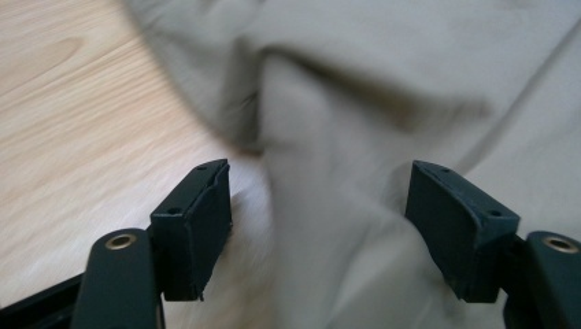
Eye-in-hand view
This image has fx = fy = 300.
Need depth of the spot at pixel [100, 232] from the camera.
Around 4.0 inches.
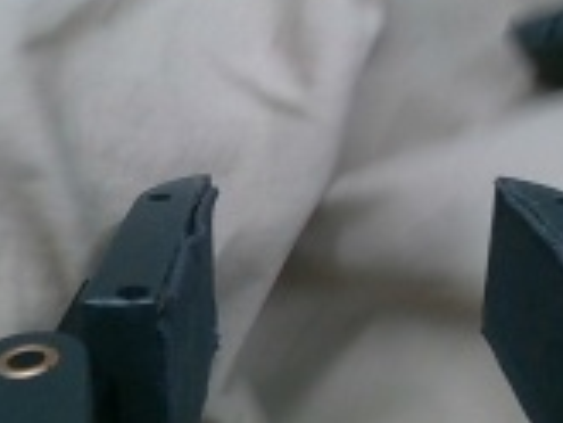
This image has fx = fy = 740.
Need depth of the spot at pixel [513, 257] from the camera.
Around 3.7 inches.
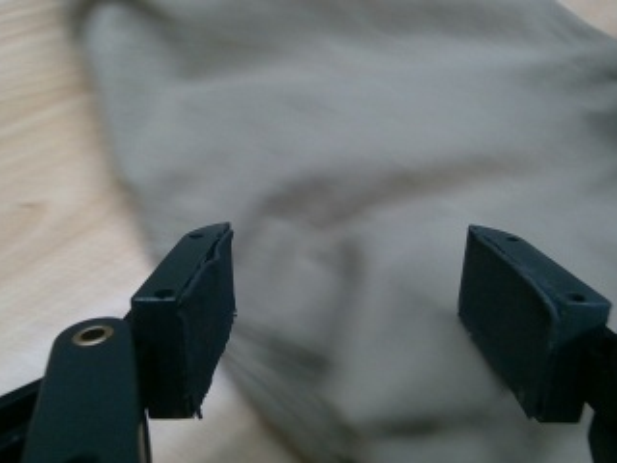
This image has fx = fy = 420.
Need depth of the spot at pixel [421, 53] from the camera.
Around 8.7 inches.
